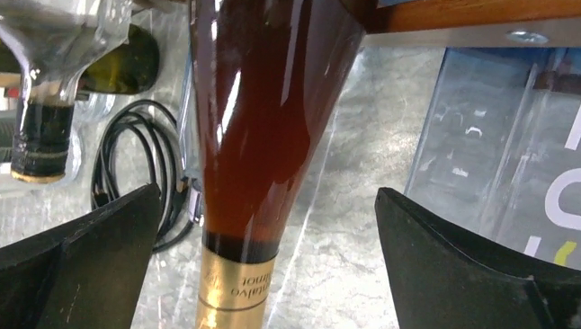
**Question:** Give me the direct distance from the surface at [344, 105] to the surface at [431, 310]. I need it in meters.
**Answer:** 0.193

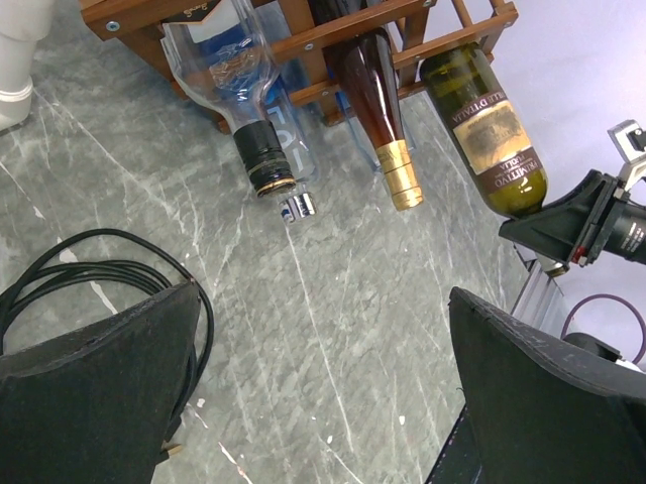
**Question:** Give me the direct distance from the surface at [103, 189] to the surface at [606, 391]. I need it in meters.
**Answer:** 0.398

